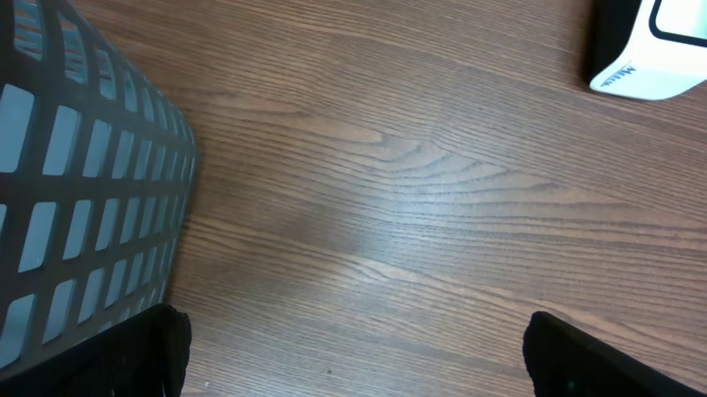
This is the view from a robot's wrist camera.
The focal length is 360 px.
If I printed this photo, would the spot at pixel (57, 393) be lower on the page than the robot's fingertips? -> yes
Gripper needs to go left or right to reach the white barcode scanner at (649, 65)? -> right
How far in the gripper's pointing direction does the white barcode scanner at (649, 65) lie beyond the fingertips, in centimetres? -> 25.9cm
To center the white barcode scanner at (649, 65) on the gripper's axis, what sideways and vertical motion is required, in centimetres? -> right by 25.6cm; up by 4.1cm
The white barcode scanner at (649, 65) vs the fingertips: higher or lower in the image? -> higher
